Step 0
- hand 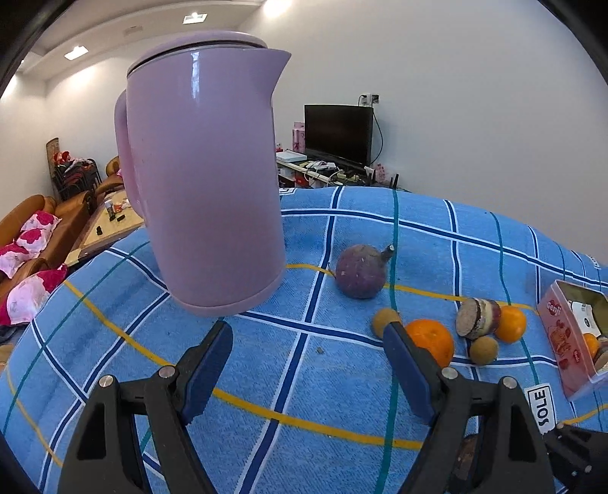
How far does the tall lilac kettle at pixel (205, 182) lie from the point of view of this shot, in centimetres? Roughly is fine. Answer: 14
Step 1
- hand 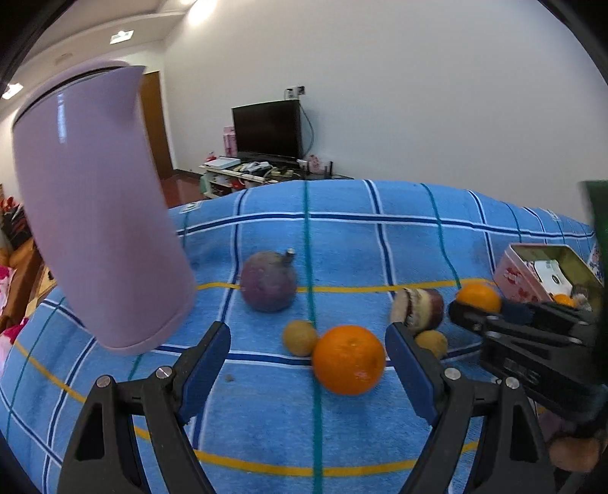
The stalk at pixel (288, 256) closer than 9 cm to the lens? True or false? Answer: False.
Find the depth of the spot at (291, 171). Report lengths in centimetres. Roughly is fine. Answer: 151
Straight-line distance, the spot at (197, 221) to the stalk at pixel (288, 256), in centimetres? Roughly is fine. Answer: 15
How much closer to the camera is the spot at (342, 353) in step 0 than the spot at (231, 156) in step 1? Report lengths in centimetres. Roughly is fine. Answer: 193
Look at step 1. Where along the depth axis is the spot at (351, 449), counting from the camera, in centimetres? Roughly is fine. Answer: 10
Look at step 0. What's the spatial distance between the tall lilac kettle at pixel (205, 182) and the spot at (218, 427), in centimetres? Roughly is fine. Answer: 16
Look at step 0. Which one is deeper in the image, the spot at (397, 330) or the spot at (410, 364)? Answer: spot at (397, 330)
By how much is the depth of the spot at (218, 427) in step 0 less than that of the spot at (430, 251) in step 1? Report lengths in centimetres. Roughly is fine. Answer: 11
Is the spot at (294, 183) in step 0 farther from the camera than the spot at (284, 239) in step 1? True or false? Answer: True.
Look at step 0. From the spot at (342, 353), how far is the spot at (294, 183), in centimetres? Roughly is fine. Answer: 208
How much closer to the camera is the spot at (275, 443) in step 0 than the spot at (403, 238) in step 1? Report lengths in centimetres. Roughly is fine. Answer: 12
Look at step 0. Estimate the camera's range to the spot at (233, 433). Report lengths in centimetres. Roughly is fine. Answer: 12
